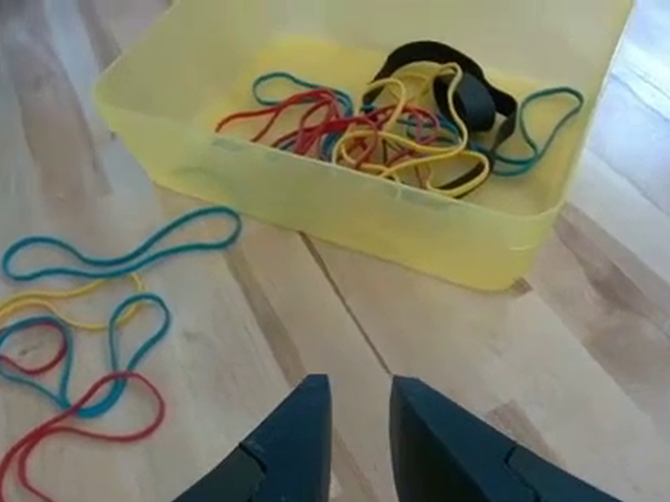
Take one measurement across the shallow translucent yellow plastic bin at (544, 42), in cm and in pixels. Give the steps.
Real size ≈ 26.3 cm
Opposite edges: (127, 144), (582, 144)
Apparent size = 582 - 127 = 455 px
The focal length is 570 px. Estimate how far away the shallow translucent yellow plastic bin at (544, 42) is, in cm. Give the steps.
Depth = focal length · real size / apparent size = 570 · 26.3 / 455 = 32.9 cm
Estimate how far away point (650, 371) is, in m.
0.25
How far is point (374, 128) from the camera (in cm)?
32.4
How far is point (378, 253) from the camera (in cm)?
30.1
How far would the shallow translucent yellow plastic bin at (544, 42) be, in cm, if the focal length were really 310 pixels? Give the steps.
Depth = focal length · real size / apparent size = 310 · 26.3 / 455 = 17.9 cm
